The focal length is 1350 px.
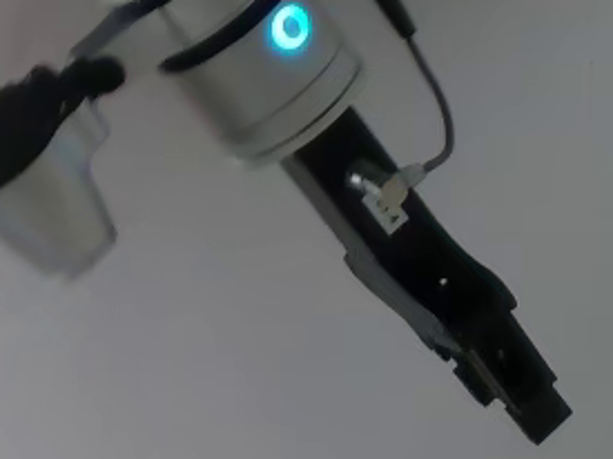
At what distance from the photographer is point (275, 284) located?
0.79m

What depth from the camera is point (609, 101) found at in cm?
74.0

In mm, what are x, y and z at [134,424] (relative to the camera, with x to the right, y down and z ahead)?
(-101, 115, 803)

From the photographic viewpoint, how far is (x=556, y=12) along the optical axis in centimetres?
78.1

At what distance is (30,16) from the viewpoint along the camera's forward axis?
1.01 metres

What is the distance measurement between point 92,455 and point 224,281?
0.13m

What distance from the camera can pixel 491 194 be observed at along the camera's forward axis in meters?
0.75

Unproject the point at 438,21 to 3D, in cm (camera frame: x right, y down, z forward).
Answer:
(7.9, -12.6, 81.8)

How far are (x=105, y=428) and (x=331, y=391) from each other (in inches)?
6.03

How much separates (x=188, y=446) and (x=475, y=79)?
0.879 ft

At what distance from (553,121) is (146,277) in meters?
0.27

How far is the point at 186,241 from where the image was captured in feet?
2.76

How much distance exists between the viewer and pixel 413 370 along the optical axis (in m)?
0.72

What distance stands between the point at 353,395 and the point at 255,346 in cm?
7.4

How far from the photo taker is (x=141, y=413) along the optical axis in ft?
2.64

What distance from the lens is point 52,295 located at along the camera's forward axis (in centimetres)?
88.2

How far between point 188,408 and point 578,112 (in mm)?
276

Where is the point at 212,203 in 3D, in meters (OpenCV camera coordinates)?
(-0.058, -0.016, 0.844)
